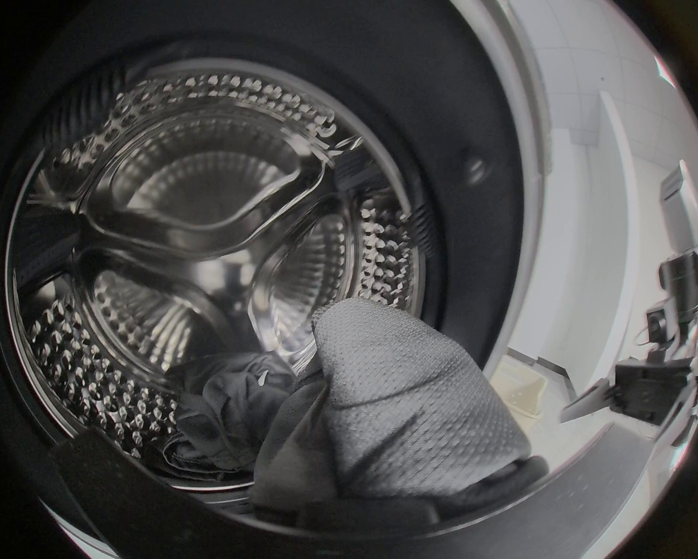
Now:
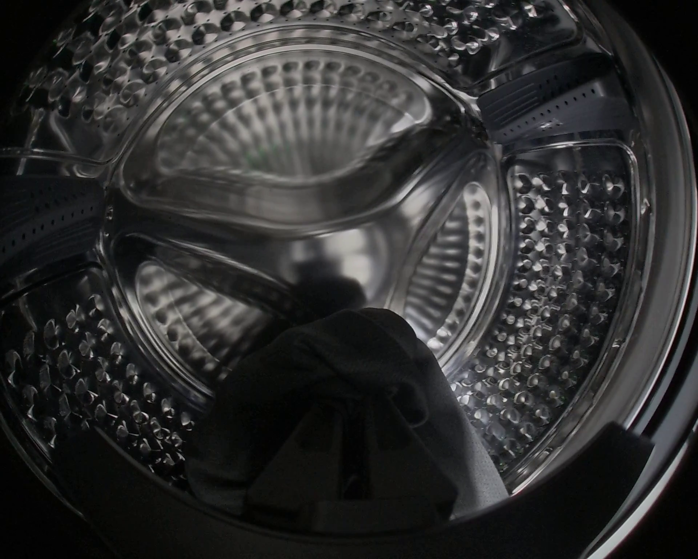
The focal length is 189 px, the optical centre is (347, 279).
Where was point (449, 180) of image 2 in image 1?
[301, 217]
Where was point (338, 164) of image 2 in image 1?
[225, 211]
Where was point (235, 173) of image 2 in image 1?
[163, 215]
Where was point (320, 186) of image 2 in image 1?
[213, 227]
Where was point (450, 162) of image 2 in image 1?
[304, 204]
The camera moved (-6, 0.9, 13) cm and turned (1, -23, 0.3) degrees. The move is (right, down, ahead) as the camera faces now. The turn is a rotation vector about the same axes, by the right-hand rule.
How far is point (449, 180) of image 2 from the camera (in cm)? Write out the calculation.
Same point in image 1: (301, 217)
Lens distortion: too large to triangulate
Depth ≈ 16.7 cm
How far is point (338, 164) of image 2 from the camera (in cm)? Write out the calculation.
Same point in image 1: (225, 211)
Lens distortion: too large to triangulate
Depth ≈ 14.5 cm
